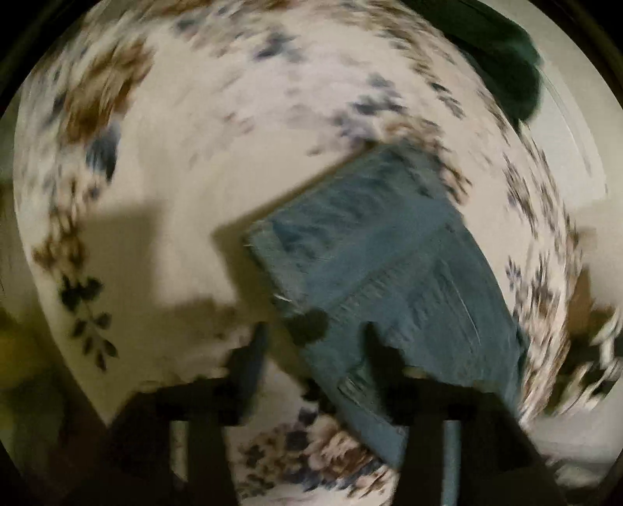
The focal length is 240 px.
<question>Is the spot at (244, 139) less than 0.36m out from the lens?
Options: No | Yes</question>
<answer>Yes</answer>
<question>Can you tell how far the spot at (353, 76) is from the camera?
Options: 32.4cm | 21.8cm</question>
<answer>21.8cm</answer>
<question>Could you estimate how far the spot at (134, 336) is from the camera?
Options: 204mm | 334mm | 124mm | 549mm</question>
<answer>124mm</answer>
